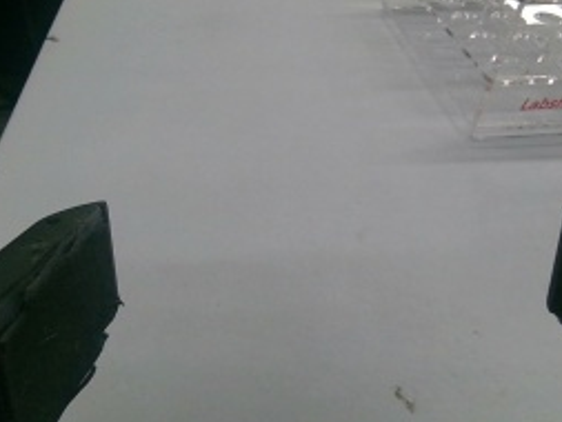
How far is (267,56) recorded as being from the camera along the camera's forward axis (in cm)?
29.0

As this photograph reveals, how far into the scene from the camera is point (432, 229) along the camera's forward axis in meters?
0.196

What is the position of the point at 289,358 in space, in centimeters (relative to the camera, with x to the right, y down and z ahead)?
(0.3, 4.7, 15.3)

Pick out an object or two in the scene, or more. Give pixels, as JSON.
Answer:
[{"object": "clear plastic rack", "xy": [532, 49]}]

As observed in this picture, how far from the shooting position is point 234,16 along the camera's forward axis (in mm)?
327

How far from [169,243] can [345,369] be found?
0.080m

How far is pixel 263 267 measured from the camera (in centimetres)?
17.9

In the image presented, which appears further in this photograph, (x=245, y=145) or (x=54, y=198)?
(x=245, y=145)

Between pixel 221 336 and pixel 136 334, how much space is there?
2.7cm

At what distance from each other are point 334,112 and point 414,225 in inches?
3.29

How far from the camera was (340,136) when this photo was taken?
0.776 feet

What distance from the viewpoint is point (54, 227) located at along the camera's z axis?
0.081 meters

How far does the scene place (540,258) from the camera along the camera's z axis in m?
0.188

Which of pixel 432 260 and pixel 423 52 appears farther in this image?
pixel 423 52

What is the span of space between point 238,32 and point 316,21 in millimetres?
56

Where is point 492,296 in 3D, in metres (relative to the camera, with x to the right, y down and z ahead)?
(0.077, 0.031, 0.175)

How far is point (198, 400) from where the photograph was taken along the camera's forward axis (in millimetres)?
143

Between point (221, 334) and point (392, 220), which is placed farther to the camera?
point (392, 220)
